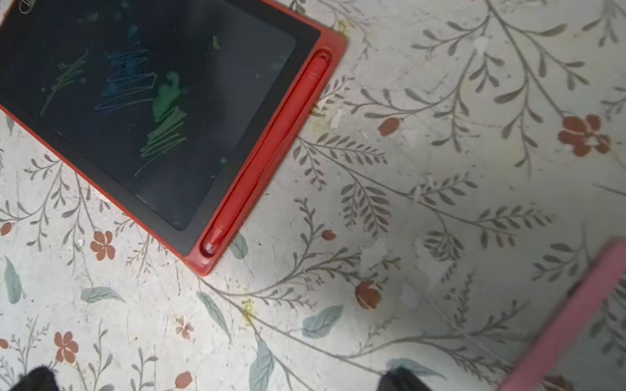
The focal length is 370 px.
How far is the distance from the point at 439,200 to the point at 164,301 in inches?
6.10

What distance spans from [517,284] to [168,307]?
0.572ft

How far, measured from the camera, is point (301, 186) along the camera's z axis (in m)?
0.203

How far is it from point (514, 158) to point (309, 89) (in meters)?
0.101

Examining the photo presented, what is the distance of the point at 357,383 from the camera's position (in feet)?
0.640

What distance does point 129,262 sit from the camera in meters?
0.205

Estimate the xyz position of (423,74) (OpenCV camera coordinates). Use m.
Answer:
(0.053, -0.058, 0.204)

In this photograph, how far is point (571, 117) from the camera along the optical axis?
0.654ft

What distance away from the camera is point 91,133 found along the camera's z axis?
20.7cm

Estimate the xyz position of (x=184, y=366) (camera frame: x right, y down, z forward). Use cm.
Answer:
(-7.3, 9.0, 19.9)

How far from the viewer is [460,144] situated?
0.201 m

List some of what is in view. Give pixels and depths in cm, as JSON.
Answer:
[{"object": "pink stylus", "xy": [557, 340], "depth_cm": 19.3}]

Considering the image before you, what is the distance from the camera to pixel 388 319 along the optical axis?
0.645 ft

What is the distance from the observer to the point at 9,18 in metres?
0.215

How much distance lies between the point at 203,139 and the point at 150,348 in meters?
0.117
